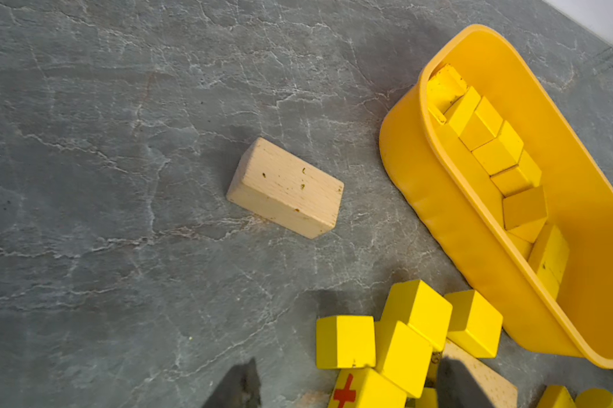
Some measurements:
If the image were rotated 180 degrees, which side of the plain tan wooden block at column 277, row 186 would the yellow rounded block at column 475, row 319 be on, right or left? left
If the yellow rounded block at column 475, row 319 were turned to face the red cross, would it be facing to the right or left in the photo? left
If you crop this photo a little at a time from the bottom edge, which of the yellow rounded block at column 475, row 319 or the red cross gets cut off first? the red cross
